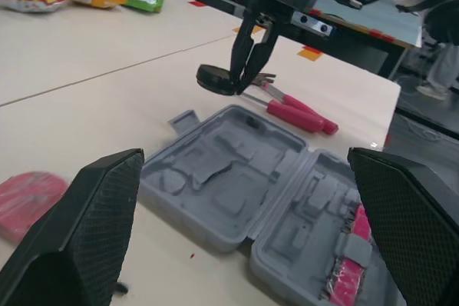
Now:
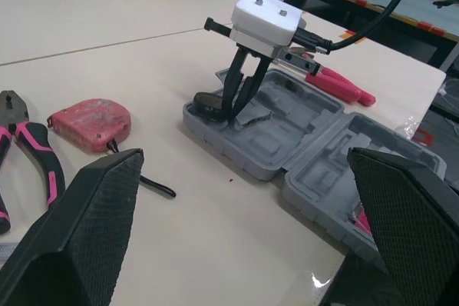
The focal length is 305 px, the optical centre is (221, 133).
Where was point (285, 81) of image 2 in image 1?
[245, 118]
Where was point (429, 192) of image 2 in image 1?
on the gripper
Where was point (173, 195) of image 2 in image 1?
[125, 291]
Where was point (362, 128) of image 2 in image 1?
[329, 166]
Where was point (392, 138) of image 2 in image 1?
hidden
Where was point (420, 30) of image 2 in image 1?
[371, 37]
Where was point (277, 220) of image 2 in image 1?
[246, 303]
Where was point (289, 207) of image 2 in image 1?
[259, 283]
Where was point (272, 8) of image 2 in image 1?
moved
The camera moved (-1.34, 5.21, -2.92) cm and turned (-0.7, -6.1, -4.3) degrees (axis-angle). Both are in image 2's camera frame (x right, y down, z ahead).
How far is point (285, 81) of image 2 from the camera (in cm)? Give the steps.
Match in image 1: (245, 118)
Lens distortion: small
Corrected for the turn = (245, 118) rotated by (0.7, 6.1, 4.3) degrees = (279, 117)
Disparity in y = 117 - 81 = 36 px
Pixels from centre = 117 - 133 = -16 px
Depth = (focal length * move down - pixels from centre * move ahead) / disparity = (305 * 5.21 - (-16) * (-2.92)) / 36 = (1589.05 - 46.72) / 36 = 1542.33 / 36 = 42.8 cm
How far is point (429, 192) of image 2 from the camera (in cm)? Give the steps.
Match in image 1: it moves with the camera, so can't triangulate
Depth ~ 6.6 cm
